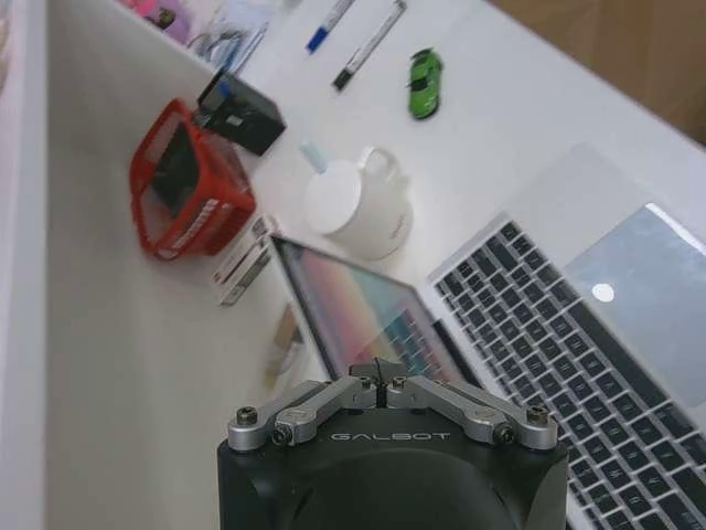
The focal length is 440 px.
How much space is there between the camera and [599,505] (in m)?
0.320

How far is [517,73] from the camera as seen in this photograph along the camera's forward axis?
0.466 metres

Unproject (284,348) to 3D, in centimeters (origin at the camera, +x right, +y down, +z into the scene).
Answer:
(-9.2, 9.9, 55.2)

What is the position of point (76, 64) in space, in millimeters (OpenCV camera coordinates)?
(-438, -322, 670)

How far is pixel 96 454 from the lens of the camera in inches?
17.53

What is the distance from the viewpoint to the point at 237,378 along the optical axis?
1.990ft

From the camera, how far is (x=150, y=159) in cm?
77.3

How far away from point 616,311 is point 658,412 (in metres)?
0.078

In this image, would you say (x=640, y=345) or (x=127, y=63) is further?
(x=127, y=63)

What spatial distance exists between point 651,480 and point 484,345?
15.6 centimetres

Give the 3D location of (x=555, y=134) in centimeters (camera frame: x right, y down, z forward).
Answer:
(19.4, -13.3, 42.0)

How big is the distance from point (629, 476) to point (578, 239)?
0.618 ft

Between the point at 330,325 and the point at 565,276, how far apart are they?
220mm

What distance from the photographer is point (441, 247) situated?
1.529 feet

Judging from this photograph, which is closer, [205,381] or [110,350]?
[110,350]

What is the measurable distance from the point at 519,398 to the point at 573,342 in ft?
0.216

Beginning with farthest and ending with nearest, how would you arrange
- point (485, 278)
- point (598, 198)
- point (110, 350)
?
point (110, 350) > point (485, 278) > point (598, 198)

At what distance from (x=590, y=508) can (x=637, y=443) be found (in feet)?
0.199

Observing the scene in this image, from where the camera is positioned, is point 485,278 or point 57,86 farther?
point 57,86

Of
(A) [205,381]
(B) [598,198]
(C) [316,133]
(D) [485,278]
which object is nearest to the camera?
(B) [598,198]

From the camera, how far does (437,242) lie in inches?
18.59

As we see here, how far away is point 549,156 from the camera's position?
417mm

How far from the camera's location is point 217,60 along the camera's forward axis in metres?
0.866
